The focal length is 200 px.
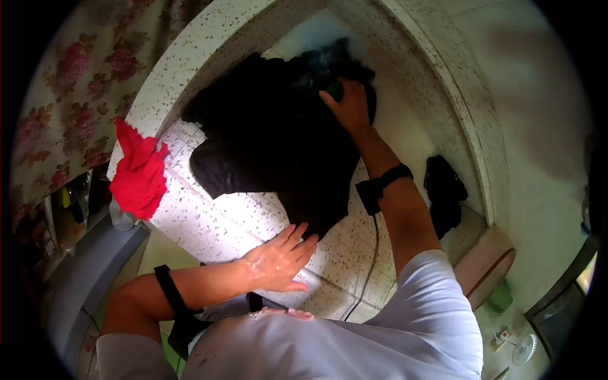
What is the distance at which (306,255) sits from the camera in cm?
34.0

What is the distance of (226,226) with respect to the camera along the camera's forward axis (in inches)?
11.45

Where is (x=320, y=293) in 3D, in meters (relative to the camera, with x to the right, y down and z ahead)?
(0.032, 0.214, 0.378)

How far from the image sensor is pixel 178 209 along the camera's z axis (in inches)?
10.46

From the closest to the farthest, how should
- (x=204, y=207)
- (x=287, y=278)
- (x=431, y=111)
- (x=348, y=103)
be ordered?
1. (x=204, y=207)
2. (x=287, y=278)
3. (x=348, y=103)
4. (x=431, y=111)

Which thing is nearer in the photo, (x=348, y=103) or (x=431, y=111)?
(x=348, y=103)

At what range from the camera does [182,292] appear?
192 mm

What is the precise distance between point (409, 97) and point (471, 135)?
0.626 ft

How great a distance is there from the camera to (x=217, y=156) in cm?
29.1

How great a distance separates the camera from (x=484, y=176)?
323mm

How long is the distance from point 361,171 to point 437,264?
0.939 ft

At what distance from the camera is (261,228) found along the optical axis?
0.331 meters

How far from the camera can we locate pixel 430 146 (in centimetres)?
48.4

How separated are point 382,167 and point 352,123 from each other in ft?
0.322

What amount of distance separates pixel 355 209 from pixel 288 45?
0.405 meters

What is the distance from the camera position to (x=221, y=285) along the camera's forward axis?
9.73 inches

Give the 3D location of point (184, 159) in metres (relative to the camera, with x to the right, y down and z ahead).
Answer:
(-0.199, -0.057, 0.271)

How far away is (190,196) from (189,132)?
0.112 m

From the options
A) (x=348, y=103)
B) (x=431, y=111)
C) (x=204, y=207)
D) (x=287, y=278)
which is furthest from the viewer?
(x=431, y=111)

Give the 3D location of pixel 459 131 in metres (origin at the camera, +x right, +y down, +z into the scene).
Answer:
(0.355, -0.144, 0.327)

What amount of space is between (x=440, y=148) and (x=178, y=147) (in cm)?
64.5
